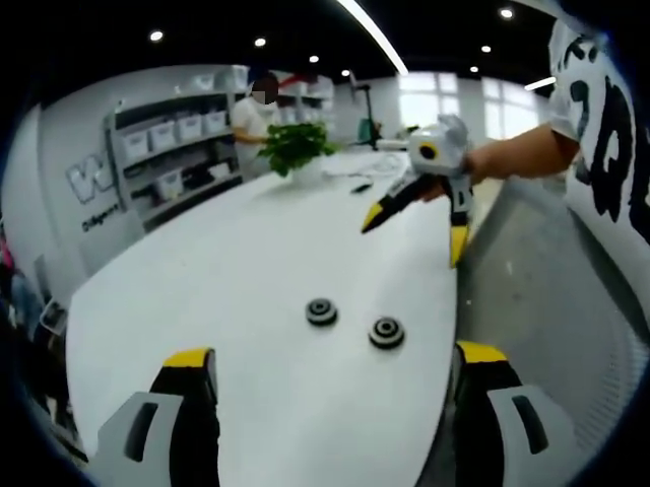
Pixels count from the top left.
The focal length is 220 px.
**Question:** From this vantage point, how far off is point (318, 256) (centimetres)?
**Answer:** 42.7 cm.

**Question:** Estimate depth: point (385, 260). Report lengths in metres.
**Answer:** 0.386 m.

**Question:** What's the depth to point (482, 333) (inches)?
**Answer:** 8.4 in.

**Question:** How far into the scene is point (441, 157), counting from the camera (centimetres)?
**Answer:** 23.1 cm.

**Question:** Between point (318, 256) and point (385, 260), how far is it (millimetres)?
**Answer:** 131 mm.

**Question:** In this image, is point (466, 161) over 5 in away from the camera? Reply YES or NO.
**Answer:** YES.

